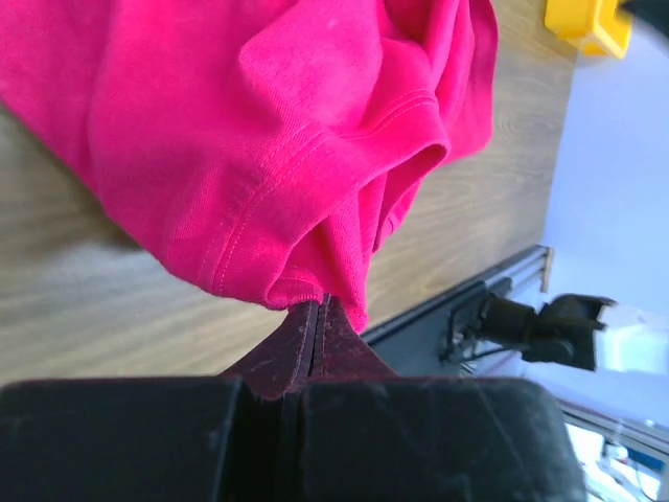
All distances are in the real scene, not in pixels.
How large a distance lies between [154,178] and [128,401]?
124mm

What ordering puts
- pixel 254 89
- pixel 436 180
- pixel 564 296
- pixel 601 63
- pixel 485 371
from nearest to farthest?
pixel 254 89 < pixel 436 180 < pixel 564 296 < pixel 485 371 < pixel 601 63

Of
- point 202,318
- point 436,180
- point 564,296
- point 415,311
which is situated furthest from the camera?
point 564,296

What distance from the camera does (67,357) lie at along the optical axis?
0.576 ft

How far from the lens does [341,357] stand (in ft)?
0.287

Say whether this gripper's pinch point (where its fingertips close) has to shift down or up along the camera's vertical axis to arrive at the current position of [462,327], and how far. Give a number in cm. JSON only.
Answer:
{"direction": "down", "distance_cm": 7.3}

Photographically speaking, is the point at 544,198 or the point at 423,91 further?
the point at 544,198

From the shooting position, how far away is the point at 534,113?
0.569 metres

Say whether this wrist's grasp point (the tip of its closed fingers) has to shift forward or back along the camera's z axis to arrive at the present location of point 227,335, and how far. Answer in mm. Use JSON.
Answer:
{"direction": "forward", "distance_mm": 91}

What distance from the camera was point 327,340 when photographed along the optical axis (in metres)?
0.098

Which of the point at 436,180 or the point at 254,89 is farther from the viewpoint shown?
the point at 436,180

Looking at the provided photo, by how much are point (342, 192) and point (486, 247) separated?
0.459 m

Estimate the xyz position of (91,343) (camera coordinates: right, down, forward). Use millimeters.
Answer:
(-110, 39, 182)

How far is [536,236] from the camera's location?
0.724 meters

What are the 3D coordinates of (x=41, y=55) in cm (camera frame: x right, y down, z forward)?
(-10.6, -7.2, 14.4)

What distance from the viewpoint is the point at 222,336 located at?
0.782 ft

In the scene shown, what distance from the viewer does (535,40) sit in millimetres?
509

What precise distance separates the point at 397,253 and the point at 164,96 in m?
0.258

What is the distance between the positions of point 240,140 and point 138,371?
13.8 cm

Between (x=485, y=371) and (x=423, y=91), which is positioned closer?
(x=423, y=91)

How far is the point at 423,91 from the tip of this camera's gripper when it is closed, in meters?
0.089

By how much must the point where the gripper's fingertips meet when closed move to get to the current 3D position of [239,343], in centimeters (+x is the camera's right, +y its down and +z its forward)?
(-5.4, 3.7, 10.0)

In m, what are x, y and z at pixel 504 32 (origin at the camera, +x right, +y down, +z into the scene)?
(0.179, -0.240, 0.435)

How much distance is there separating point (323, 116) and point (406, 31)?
0.263ft

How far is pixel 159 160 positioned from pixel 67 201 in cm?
5.5

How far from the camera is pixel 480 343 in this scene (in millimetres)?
558

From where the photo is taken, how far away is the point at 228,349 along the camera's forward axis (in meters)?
0.244
